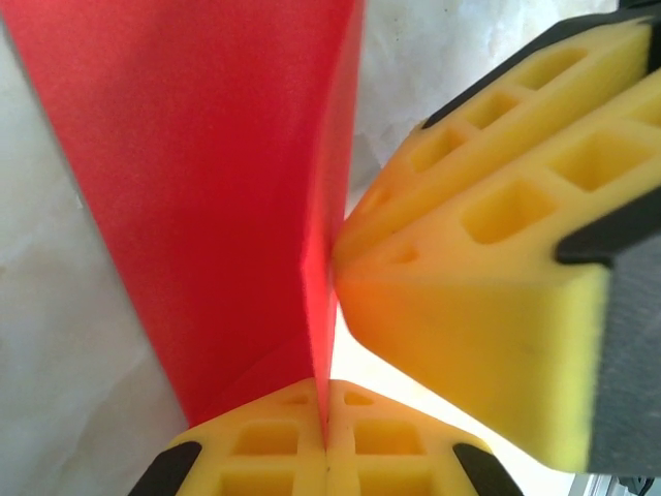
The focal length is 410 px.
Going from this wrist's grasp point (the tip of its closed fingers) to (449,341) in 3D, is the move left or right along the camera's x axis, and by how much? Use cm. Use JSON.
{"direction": "right", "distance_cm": 1.6}

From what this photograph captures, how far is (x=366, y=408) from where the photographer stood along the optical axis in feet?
0.246

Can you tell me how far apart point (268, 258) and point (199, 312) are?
20 mm

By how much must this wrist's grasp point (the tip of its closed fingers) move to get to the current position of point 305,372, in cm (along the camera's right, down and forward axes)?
(-0.5, -0.4, 0.8)

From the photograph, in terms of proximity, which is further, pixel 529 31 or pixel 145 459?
pixel 529 31

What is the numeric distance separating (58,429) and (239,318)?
39 mm

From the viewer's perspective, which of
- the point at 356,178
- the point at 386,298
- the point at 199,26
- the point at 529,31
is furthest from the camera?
the point at 529,31

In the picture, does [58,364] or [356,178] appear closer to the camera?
[58,364]

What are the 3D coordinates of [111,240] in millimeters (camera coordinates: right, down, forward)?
(-40, -2, 76)

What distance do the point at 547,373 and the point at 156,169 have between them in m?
0.074

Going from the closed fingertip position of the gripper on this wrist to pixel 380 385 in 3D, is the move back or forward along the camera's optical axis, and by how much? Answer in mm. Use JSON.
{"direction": "forward", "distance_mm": 33}

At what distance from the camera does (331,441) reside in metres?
0.064

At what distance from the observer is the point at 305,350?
0.342 feet

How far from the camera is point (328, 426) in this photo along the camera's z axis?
69 millimetres

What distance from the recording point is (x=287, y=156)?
9.8cm

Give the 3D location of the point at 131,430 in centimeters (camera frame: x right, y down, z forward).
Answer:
(-3.9, 3.6, 8.1)

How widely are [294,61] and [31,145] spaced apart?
2.31 inches

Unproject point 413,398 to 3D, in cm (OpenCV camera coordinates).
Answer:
(3.0, 5.0, 13.8)

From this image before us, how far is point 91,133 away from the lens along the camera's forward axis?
0.238 feet

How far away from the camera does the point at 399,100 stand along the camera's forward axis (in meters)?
0.125

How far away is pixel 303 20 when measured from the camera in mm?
98

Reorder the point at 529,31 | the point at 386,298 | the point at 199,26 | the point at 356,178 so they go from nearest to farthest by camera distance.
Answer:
the point at 386,298 → the point at 199,26 → the point at 356,178 → the point at 529,31

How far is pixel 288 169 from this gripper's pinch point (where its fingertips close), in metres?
0.055

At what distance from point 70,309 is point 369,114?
89mm

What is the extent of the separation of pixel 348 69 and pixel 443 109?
33 millimetres

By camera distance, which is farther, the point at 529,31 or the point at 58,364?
the point at 529,31

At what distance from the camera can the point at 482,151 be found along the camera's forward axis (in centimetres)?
6.6
